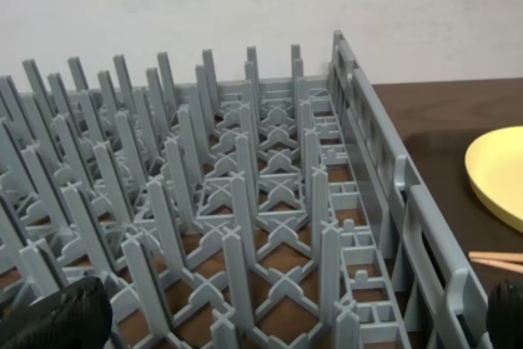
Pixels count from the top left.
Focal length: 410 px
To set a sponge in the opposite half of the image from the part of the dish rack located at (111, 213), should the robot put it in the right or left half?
right
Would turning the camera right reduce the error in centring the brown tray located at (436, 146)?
yes
